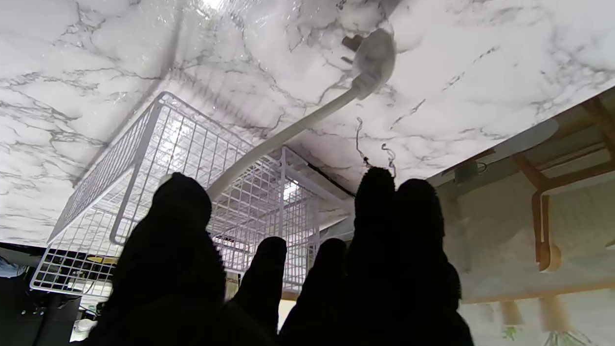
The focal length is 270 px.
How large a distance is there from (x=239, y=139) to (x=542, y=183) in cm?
56.5

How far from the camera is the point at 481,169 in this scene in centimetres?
63.8

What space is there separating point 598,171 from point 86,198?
751mm

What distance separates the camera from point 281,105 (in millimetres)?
285

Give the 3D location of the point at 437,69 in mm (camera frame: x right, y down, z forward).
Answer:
(119, -95, 253)

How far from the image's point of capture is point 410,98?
0.28 metres

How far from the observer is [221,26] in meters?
0.21

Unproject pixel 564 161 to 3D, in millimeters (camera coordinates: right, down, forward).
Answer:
(479, -22, 505)

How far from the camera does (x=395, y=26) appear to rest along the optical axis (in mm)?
218

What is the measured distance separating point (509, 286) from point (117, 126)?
64.9cm

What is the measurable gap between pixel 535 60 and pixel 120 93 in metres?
0.39

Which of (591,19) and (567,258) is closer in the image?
(591,19)

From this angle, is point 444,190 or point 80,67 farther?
point 444,190

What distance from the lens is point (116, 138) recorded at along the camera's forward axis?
325 millimetres

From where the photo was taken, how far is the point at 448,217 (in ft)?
2.09

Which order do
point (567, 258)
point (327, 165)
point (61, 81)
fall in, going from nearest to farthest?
point (61, 81) → point (327, 165) → point (567, 258)

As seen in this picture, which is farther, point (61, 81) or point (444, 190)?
point (444, 190)

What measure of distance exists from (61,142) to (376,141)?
0.40 m

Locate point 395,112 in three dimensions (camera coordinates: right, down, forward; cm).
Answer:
(9.7, -6.6, 29.9)

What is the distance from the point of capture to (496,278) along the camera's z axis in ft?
1.60

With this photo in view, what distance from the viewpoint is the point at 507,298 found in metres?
0.46

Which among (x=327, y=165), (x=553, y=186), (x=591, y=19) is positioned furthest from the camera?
(x=553, y=186)

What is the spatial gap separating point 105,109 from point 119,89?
4.1 cm
